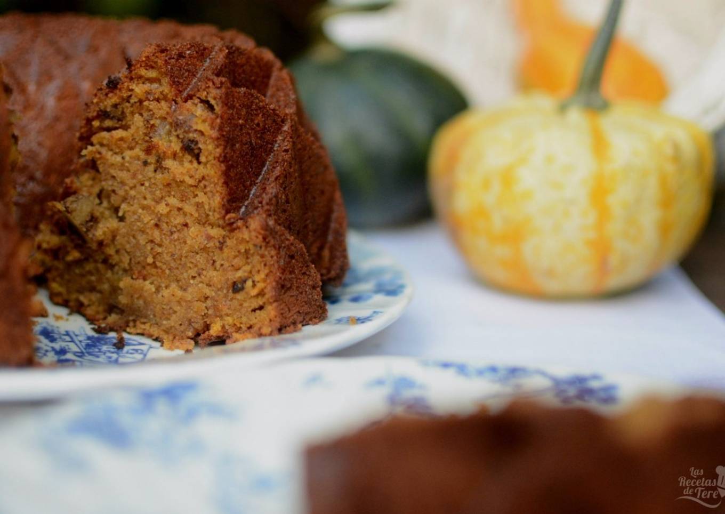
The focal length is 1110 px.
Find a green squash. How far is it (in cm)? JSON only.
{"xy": [377, 127], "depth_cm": 49.0}
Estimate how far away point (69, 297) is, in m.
0.345
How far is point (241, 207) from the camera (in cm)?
31.4
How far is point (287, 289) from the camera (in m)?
0.316
